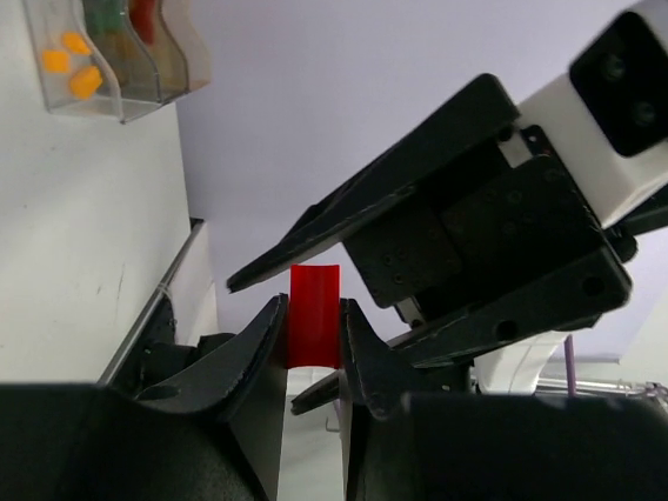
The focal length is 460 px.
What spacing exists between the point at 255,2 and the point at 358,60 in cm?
15.3

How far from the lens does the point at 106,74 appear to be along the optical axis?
35.9cm

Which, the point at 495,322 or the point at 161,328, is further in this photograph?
the point at 161,328

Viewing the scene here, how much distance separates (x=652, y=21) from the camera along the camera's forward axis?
13.5 centimetres

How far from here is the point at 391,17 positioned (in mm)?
599

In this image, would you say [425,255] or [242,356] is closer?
[242,356]

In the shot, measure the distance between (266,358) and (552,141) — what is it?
13.8 centimetres

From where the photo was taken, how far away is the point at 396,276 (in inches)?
8.23

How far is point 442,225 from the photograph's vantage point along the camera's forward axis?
193 mm

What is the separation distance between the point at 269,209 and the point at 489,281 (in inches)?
24.01

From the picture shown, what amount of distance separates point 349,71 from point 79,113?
0.37 metres

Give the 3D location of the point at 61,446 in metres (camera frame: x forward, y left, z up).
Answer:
(0.032, 0.019, -0.014)

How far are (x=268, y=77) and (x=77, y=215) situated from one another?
1.127 ft

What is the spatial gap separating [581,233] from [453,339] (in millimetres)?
62

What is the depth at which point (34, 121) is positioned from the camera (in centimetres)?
35.2

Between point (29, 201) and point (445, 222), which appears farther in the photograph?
point (29, 201)

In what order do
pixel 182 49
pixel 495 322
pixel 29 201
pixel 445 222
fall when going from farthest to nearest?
pixel 182 49 > pixel 29 201 > pixel 445 222 > pixel 495 322

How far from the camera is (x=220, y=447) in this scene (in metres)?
0.05

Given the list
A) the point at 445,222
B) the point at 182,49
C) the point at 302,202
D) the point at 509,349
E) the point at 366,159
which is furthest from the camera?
the point at 302,202

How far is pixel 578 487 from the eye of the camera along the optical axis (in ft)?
0.10

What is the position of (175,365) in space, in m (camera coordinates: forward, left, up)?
(0.558, 0.192, -0.140)

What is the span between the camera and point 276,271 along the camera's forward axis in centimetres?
16.1

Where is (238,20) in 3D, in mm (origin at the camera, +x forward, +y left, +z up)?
(609, 128, 307)
